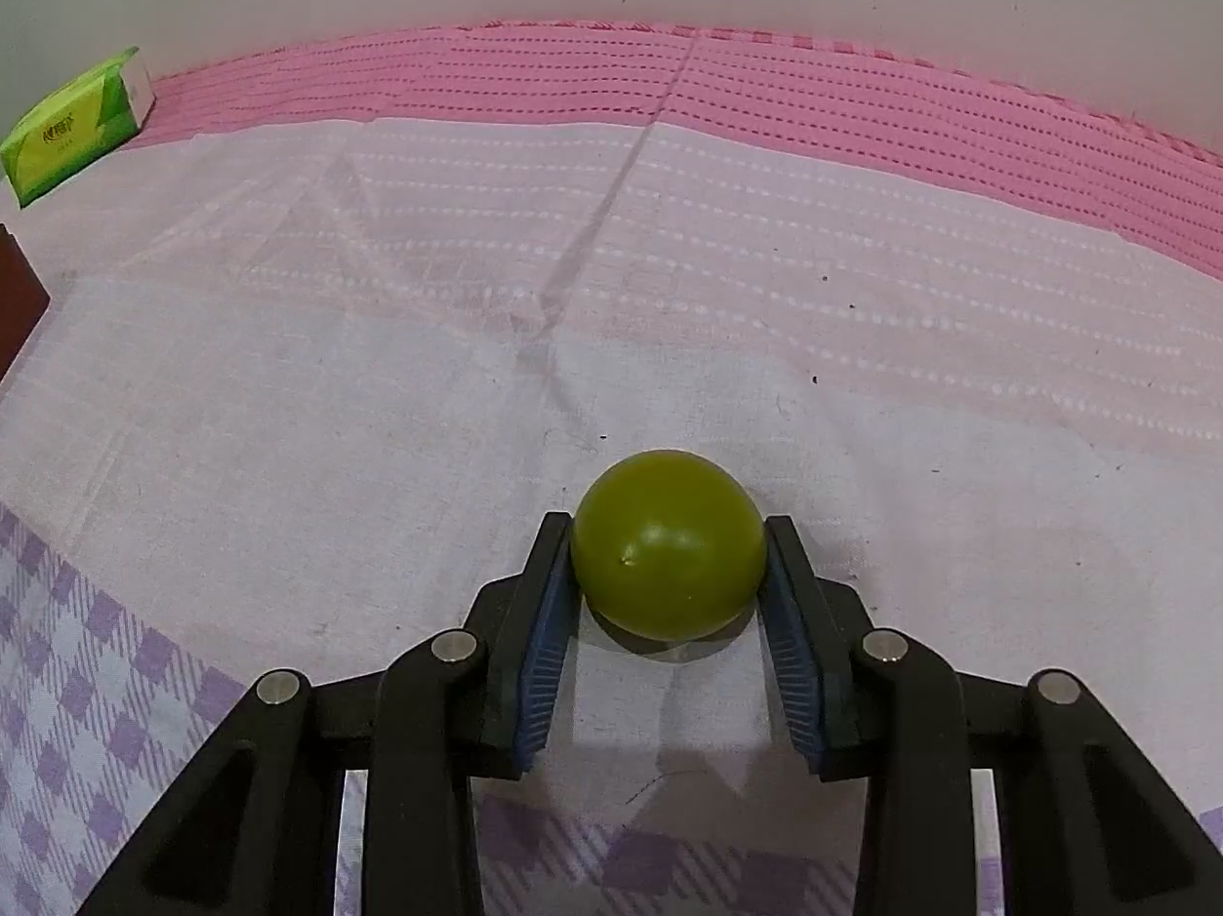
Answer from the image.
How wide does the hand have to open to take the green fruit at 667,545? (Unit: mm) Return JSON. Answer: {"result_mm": 36}
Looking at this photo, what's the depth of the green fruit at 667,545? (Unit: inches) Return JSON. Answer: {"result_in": 3.9}
